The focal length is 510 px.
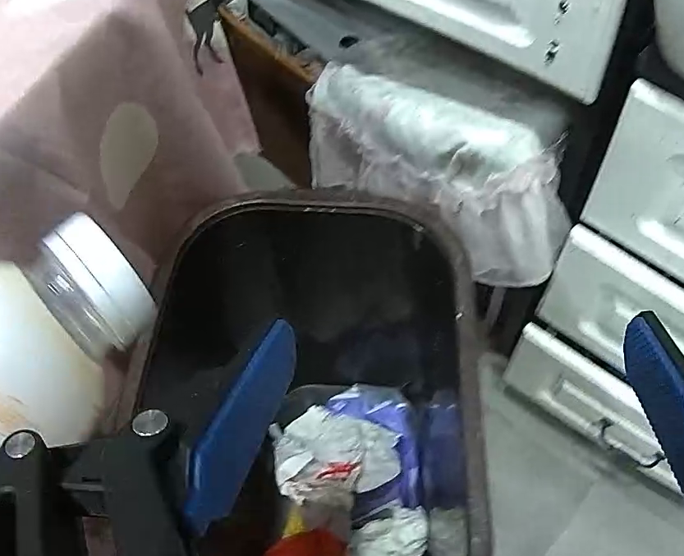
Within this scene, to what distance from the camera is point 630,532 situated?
632 mm

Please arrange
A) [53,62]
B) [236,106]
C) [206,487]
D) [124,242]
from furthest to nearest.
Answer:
[236,106] → [124,242] → [53,62] → [206,487]

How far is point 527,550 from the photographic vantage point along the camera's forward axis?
649 mm

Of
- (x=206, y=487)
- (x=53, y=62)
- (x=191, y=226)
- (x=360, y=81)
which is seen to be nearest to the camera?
(x=206, y=487)

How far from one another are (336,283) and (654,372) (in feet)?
1.152

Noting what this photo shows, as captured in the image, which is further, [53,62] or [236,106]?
[236,106]

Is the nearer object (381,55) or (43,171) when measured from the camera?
(43,171)

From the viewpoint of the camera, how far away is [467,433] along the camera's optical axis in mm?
262

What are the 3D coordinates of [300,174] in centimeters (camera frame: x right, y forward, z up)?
(-8.1, 93.0, 18.9)

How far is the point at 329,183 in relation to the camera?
0.721 meters

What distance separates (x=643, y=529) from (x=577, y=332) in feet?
1.290

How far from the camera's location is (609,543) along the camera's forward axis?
2.069 feet

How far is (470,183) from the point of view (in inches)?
19.97

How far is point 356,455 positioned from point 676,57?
46.6 centimetres

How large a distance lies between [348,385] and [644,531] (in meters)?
0.530

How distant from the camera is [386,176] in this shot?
0.602 m

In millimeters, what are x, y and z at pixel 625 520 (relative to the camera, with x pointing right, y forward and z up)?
(411, 645, -408)

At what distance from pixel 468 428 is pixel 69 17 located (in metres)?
0.317

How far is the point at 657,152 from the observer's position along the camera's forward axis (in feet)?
1.162

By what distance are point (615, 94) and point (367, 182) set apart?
339mm

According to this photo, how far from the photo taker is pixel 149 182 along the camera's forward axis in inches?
12.46

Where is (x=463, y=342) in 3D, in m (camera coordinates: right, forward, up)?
(0.070, 0.292, -0.039)

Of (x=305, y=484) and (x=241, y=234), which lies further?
(x=305, y=484)
